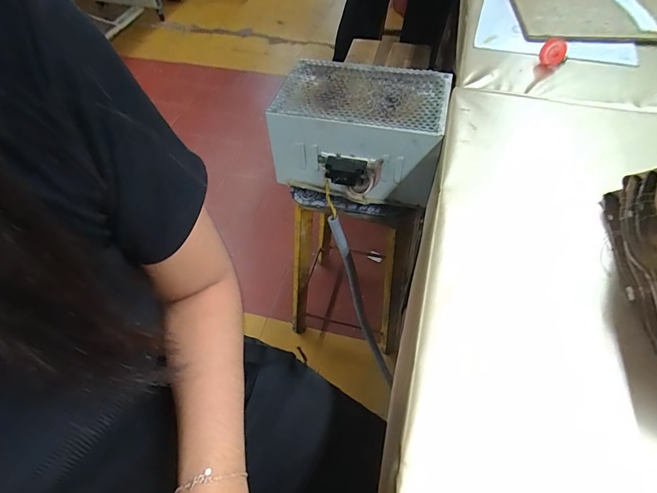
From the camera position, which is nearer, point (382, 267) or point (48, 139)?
point (48, 139)

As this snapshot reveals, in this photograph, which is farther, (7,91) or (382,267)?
(382,267)

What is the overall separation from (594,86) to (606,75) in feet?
0.215

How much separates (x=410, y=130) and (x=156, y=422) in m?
0.527

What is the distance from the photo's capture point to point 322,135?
66.3 centimetres

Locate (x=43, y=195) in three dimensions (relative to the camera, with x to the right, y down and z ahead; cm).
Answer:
(-12.9, -2.3, 17.7)

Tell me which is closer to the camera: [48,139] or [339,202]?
[48,139]

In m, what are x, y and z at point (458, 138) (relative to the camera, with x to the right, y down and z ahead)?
(0.200, -0.166, 0.598)

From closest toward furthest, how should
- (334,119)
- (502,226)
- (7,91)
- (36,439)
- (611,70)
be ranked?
(7,91) < (36,439) < (502,226) < (334,119) < (611,70)

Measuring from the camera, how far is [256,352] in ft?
1.626

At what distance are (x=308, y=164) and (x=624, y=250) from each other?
19.44 inches

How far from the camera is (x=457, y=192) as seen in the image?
0.519 metres

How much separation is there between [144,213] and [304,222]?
1.947ft

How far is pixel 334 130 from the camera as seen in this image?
0.650 meters

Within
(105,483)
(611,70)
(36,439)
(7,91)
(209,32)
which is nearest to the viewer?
(7,91)

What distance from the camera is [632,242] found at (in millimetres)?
450

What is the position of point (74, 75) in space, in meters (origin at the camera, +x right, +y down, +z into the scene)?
(-0.111, -0.074, 0.170)

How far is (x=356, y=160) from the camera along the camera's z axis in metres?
0.680

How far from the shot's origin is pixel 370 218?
738 mm

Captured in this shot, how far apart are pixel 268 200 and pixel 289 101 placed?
122.2cm

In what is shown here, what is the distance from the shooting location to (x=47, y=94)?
163 millimetres

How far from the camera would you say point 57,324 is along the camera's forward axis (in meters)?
0.192
